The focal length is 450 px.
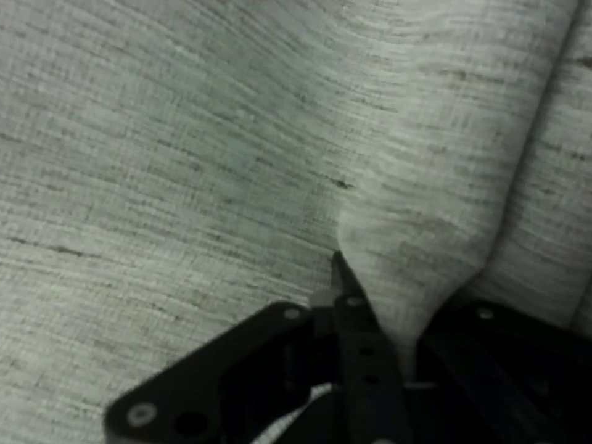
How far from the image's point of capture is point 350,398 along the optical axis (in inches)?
3.29

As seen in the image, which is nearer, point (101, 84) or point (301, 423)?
point (301, 423)

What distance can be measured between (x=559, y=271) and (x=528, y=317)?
19mm

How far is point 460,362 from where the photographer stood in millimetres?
96

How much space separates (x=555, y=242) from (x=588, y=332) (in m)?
0.031

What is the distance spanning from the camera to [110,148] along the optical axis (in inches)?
5.89

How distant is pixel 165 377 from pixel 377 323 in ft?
0.181

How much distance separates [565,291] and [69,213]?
15.8 centimetres

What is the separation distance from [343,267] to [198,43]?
8.6 centimetres

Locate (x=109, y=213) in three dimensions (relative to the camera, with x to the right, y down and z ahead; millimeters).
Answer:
(-66, -3, 156)

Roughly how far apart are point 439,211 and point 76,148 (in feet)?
0.385

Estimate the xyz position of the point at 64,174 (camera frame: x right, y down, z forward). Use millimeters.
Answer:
(-79, -16, 151)

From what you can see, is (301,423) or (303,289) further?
(303,289)

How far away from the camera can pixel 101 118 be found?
0.483 ft

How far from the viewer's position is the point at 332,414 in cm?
8.9

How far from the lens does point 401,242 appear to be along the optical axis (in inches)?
5.06

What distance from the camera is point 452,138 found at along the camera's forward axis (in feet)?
0.402

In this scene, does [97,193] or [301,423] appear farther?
[97,193]

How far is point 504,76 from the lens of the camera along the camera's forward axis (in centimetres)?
11.9

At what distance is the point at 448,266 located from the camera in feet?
0.408

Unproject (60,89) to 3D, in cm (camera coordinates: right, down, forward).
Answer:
(-7.7, -4.3, 14.4)
